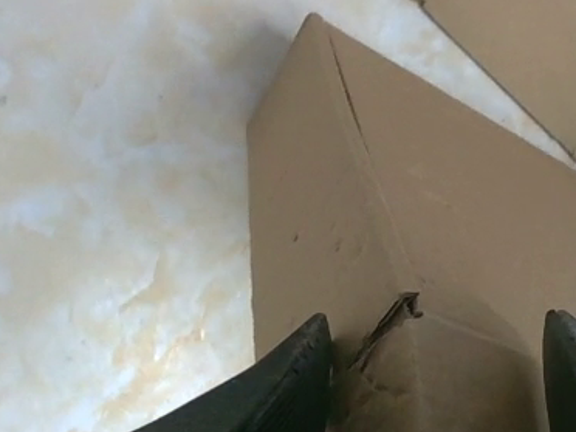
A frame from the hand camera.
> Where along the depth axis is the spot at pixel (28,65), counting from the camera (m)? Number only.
0.285
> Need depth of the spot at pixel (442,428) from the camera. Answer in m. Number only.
0.109
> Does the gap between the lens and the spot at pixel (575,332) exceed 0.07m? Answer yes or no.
yes
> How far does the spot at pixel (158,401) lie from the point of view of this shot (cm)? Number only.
31.5
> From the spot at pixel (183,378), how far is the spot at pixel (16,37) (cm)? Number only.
15.4
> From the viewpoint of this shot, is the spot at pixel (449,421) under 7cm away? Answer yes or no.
no
